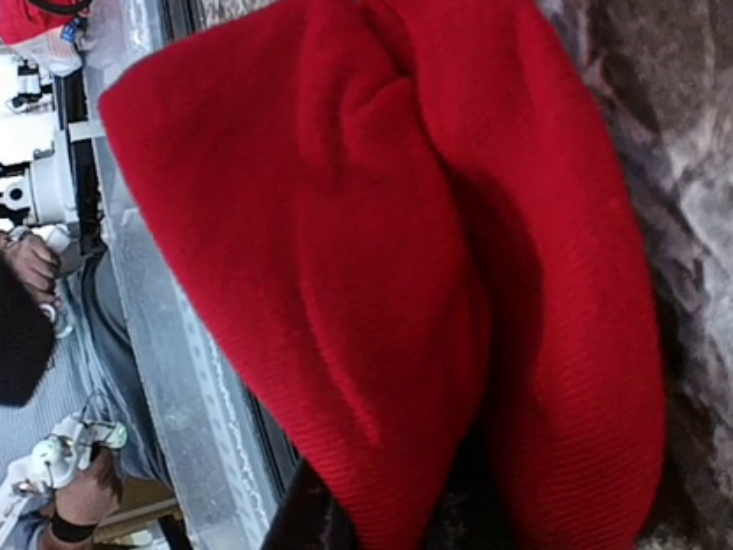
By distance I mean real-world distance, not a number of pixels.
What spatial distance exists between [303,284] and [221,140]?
2.0cm

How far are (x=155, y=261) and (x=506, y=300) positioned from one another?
281 millimetres

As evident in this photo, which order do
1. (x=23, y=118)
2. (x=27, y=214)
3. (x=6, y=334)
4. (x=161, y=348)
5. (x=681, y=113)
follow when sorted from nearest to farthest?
(x=681, y=113) < (x=6, y=334) < (x=161, y=348) < (x=27, y=214) < (x=23, y=118)

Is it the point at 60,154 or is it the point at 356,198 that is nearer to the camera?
the point at 356,198

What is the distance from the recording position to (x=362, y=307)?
61mm

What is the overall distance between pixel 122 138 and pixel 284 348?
0.105 ft

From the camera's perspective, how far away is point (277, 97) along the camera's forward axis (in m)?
0.068

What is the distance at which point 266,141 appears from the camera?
0.067 meters

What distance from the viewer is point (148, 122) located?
0.067m

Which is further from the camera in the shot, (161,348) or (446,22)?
(161,348)

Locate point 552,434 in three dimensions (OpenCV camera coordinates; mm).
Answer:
(18, 16, 55)

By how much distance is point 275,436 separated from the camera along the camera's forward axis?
192 millimetres

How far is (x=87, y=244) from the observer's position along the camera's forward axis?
85.7 centimetres

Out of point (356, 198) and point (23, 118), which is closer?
point (356, 198)

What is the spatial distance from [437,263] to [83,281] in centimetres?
89.9

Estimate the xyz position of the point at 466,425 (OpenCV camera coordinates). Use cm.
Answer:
(1.1, 1.7, 6.5)

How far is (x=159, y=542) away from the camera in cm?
84.9

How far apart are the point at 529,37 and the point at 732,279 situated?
0.030 metres

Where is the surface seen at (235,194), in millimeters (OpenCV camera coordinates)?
(-15, -9, 66)

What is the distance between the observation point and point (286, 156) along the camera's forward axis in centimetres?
6.6

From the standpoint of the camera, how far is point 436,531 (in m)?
0.057

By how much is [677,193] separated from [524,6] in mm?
24

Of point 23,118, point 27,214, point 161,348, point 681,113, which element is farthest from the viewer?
point 23,118
